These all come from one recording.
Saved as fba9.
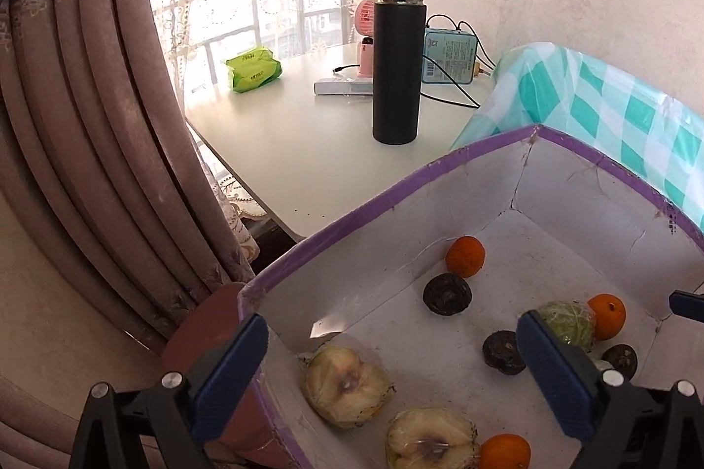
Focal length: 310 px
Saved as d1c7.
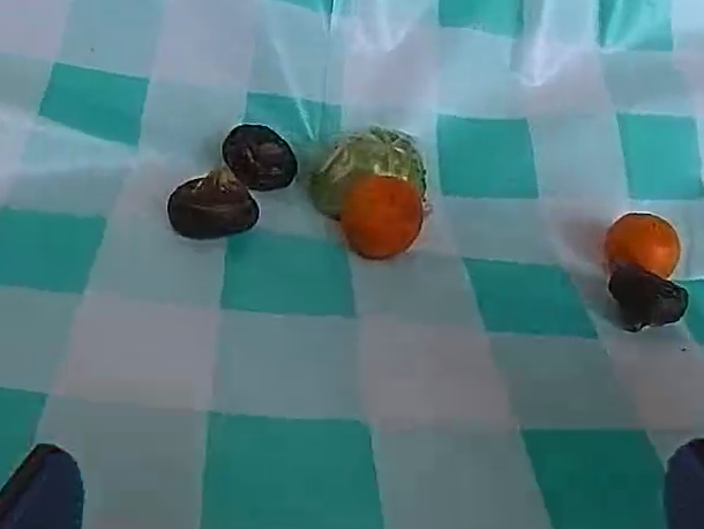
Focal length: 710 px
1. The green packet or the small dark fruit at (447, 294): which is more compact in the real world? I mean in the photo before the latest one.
The small dark fruit
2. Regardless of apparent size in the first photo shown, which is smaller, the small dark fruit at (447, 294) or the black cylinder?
The small dark fruit
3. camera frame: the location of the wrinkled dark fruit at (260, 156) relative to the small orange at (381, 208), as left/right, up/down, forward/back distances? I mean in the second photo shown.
6.2 centimeters to the left, 3.0 centimeters up and 4.0 centimeters forward
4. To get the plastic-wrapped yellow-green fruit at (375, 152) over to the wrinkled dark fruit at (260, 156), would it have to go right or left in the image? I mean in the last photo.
Left
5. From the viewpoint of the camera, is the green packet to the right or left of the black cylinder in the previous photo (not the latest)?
Left
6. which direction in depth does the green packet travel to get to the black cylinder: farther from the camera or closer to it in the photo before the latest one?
Closer
